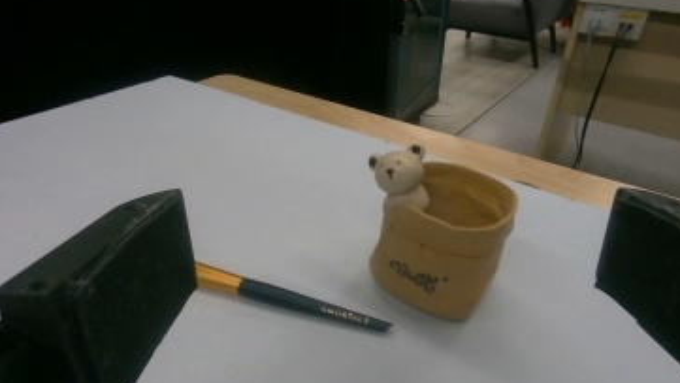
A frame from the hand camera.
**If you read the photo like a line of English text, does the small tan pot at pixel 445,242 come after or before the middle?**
after

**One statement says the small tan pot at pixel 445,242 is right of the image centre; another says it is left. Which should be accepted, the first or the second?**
the first

